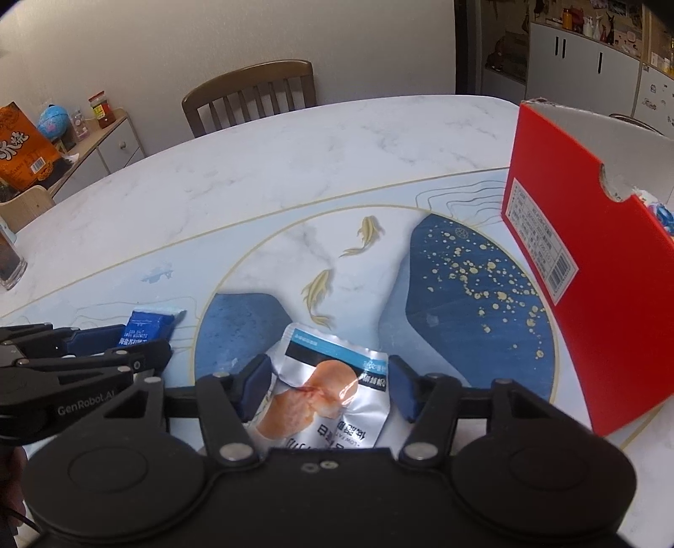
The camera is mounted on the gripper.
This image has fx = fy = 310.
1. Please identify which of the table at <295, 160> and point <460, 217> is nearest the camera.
Point <460, 217>.
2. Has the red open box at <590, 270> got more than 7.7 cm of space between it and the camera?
Yes.
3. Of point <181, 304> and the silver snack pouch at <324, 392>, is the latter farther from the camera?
No.
